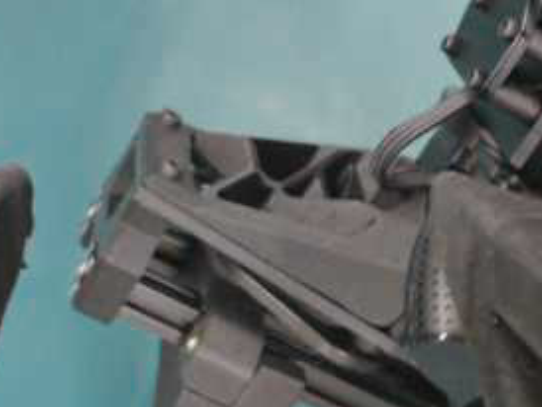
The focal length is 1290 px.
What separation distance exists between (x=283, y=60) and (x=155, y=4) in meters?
0.05

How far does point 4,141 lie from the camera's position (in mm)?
399

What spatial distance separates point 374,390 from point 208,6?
0.21 metres

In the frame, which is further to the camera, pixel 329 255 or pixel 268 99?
pixel 268 99

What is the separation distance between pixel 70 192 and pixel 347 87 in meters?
0.11

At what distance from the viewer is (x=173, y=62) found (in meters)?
0.43

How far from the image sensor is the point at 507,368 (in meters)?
0.14

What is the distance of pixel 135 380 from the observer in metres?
0.39

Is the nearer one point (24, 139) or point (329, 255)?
point (329, 255)

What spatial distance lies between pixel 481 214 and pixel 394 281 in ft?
0.35

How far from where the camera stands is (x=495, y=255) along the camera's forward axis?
135 mm

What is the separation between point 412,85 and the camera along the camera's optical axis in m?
0.47

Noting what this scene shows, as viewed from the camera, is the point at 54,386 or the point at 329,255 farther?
the point at 54,386

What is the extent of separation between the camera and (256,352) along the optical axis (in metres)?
0.26

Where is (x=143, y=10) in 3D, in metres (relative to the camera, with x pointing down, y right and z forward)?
(-0.065, -0.043, 0.434)

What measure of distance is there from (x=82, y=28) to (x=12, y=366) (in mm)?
116

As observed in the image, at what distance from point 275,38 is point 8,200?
1.024ft

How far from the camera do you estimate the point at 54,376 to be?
380 millimetres

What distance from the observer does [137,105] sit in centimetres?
42.1

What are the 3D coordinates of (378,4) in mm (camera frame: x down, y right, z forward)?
(-73, 40, 472)

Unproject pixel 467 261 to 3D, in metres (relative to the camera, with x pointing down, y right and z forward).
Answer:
(0.007, 0.022, 0.146)
